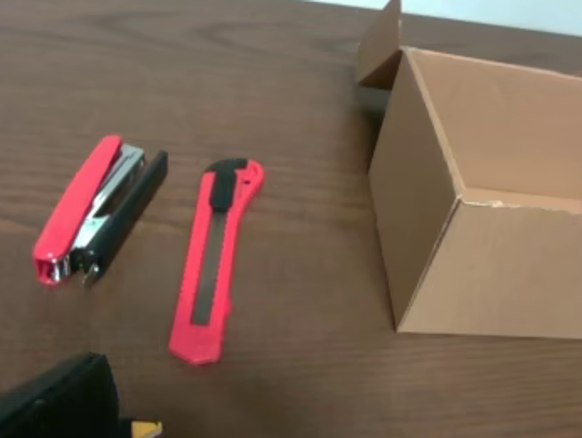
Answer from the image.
left shift needed to align gripper with the red utility knife @ [232, 177]? Answer yes or no.
=> yes
Along the gripper's forward direction, how far do the fingertips have left to the red utility knife @ [232, 177]?
=> 9 in more.
